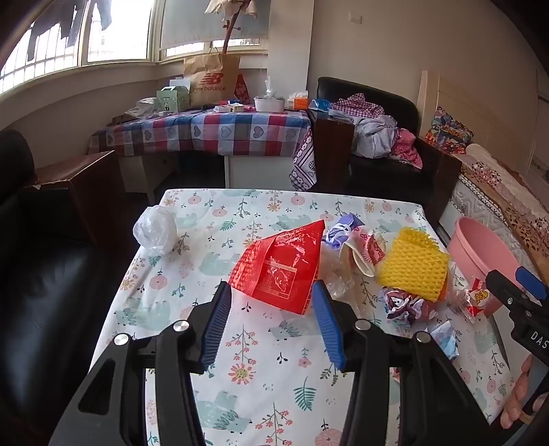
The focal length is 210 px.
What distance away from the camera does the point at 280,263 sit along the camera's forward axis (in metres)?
0.194

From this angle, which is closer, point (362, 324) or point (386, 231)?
point (362, 324)

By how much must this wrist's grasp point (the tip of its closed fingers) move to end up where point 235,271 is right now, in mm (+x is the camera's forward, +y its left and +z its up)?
(77, 37, -4)

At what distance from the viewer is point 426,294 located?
17.7cm

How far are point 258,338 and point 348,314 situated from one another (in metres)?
0.128

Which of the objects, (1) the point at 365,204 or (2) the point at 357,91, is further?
(2) the point at 357,91

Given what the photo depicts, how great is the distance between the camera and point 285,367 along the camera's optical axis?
0.162 metres

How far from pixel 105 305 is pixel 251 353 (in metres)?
0.462

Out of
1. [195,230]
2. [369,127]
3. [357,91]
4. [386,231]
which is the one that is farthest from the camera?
[357,91]

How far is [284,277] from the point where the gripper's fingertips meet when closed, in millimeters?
61

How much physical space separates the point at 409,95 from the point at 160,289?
1.936m

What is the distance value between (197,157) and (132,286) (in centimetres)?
148.1

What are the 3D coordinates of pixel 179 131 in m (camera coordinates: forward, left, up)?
(0.888, 0.464, 0.506)

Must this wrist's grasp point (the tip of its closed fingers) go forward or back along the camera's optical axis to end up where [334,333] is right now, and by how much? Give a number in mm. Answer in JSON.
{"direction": "back", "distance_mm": 55}

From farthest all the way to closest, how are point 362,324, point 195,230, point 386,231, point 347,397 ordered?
1. point 386,231
2. point 195,230
3. point 347,397
4. point 362,324

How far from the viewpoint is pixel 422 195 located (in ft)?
3.094

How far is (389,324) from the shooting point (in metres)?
0.198

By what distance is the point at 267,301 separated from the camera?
0.185m

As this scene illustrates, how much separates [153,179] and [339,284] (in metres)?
1.328

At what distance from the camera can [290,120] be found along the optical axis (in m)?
0.855

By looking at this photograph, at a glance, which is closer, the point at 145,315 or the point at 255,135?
the point at 145,315

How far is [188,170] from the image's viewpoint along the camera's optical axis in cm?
152.8

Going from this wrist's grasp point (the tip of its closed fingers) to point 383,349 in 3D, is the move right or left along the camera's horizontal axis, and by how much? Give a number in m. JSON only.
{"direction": "right", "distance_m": 0.039}

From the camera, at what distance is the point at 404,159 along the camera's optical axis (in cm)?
101.9

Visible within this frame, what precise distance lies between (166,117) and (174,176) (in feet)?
1.944

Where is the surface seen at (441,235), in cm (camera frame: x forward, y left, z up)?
(106.2, -109.8, -1.8)

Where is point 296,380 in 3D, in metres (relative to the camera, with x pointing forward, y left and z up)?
(0.152, -0.020, -0.130)
